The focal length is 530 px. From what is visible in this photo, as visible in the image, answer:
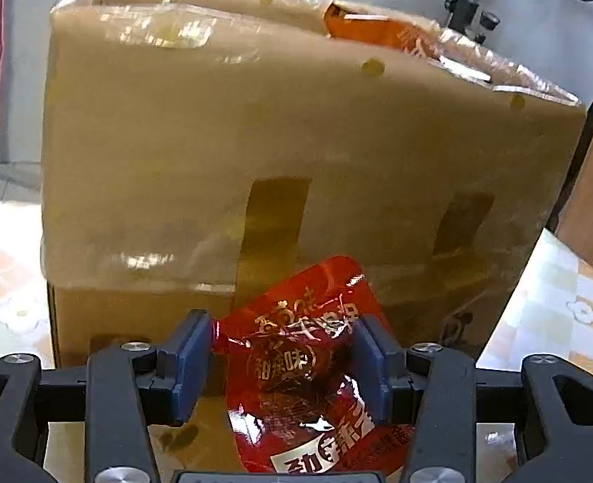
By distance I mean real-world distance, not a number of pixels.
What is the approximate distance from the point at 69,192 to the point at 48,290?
62mm

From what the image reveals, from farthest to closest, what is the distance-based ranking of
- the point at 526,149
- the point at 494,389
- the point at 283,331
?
the point at 526,149, the point at 283,331, the point at 494,389

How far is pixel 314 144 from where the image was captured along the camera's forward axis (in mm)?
243

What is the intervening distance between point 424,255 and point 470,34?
1221 mm

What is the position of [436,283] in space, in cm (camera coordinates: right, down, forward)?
(8.3, 2.5, 31.0)

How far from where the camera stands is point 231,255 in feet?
0.870

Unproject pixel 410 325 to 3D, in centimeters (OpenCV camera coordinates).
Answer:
(6.9, 5.2, 31.7)

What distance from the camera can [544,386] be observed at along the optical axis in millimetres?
84

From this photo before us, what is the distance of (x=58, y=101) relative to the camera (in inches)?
7.99

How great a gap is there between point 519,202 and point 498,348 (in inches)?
6.70

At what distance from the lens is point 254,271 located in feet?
0.893

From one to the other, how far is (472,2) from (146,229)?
52.46 inches

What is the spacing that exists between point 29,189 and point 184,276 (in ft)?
4.478

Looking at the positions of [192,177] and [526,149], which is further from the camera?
[526,149]

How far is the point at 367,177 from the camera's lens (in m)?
0.261

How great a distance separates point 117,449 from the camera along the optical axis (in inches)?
2.71

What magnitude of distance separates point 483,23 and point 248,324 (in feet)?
4.428

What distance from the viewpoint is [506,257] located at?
0.324 metres

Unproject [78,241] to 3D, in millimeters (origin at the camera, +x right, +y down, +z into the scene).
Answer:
(-104, 1, 241)

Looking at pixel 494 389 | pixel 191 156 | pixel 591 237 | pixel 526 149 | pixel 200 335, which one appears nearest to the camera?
pixel 494 389

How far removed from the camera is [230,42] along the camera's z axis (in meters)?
0.208

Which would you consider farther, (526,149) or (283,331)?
(526,149)

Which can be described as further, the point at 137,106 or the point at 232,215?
the point at 232,215
